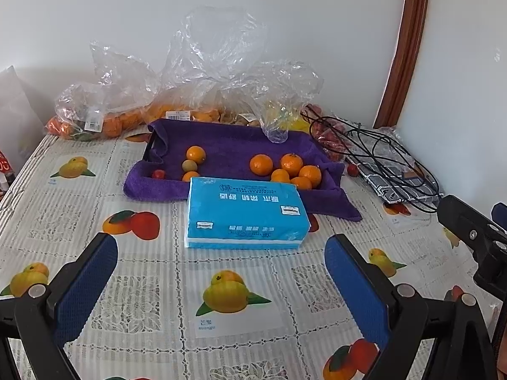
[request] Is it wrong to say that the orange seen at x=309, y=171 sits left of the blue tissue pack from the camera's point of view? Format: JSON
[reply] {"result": "yes"}
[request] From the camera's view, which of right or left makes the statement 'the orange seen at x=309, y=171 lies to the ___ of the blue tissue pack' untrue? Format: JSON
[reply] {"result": "left"}
